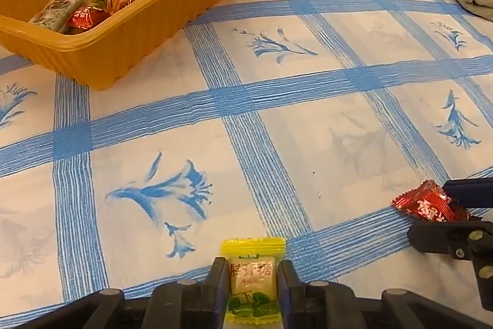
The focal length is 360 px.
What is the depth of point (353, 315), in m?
0.08
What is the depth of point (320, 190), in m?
0.20
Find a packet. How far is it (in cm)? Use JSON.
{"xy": [426, 204], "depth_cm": 18.9}
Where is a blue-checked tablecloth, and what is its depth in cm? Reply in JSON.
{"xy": [312, 108], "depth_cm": 24.1}
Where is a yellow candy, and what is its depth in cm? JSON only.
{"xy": [251, 279], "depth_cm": 14.3}
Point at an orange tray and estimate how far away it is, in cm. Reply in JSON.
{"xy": [169, 18], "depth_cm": 24.5}
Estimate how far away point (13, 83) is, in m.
0.23
